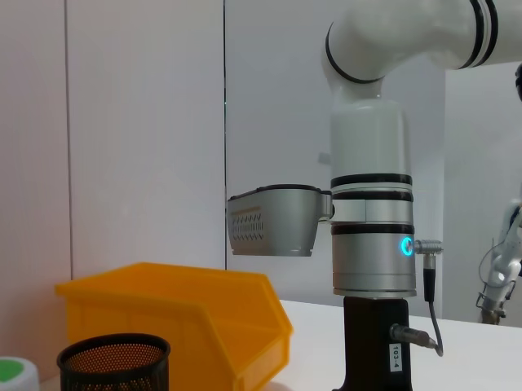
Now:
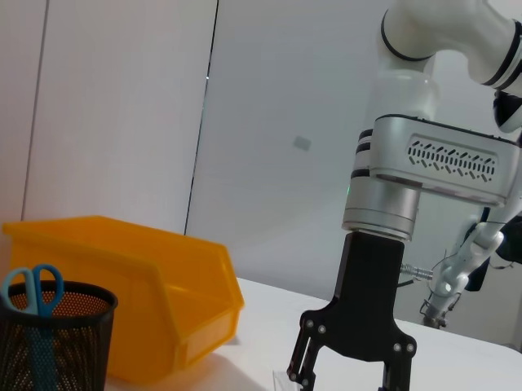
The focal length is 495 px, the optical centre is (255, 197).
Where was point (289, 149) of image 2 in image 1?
[315, 166]
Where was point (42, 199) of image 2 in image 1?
[86, 254]
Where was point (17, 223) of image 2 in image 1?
[68, 283]
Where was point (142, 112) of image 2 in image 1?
[167, 155]
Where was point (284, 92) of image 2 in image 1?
[300, 112]
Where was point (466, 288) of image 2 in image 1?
[520, 275]
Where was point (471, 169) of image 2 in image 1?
moved
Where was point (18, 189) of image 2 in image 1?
[63, 249]
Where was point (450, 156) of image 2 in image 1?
moved
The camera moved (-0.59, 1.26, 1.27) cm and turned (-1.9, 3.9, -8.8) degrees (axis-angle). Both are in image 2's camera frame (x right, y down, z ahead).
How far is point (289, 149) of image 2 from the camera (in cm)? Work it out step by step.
Same point in image 1: (315, 166)
Lens distortion: small
With the camera's turn undone = (315, 166) rotated by (1.9, -3.9, 8.8) degrees = (287, 157)
Disparity in y = 157 - 149 = 8 px, too small to triangulate
Estimated depth ≈ 90.4 cm
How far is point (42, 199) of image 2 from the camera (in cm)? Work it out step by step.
Same point in image 1: (86, 254)
Lens distortion: small
With the camera's turn undone = (86, 254) rotated by (1.9, -3.9, 8.8) degrees = (42, 209)
Disparity in y = 209 - 199 = 10 px
Pixels from centre = 209 - 197 = 12 px
Depth = (focal length * move down - pixels from centre * move ahead) / disparity = (495 * 1.26 - 12 * 1.27) / 10 = (623.7 - 15.24) / 10 = 608.46 / 10 = 60.8 cm
